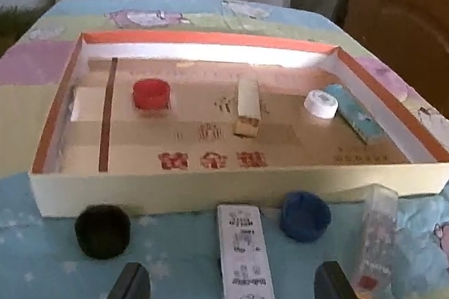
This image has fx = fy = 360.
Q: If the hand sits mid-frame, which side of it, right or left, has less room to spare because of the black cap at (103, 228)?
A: left
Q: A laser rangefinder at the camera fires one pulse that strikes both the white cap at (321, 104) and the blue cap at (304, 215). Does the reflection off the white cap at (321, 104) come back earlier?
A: no
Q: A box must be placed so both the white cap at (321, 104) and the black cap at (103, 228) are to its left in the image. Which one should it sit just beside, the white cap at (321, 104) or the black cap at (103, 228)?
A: the white cap
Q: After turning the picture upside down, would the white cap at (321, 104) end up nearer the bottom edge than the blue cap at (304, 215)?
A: yes
